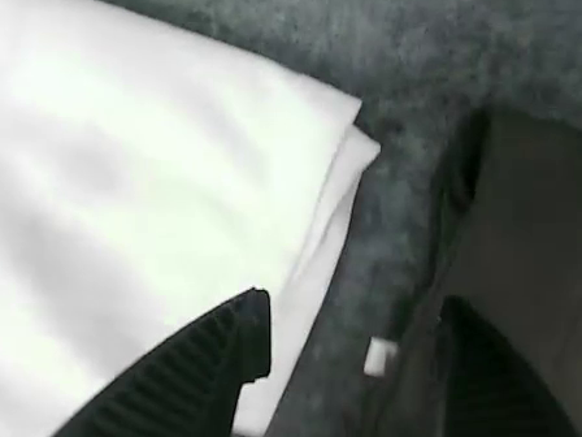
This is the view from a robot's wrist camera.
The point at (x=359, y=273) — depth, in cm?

19.2

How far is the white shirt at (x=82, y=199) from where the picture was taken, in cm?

18.3

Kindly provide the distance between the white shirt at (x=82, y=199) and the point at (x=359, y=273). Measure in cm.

9.0

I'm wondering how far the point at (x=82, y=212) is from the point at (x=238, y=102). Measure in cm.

6.1

